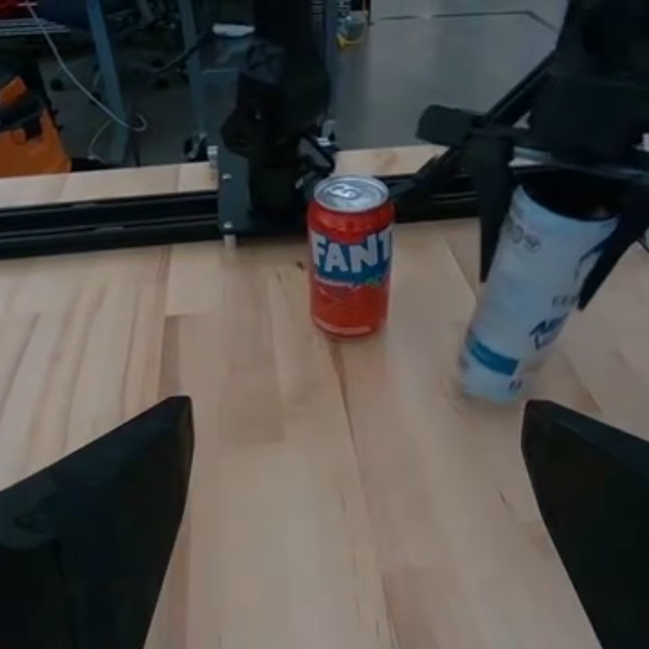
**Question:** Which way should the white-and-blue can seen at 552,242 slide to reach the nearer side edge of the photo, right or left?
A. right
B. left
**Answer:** A.

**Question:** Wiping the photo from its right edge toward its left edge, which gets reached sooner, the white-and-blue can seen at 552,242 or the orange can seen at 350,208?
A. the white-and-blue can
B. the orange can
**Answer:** A.

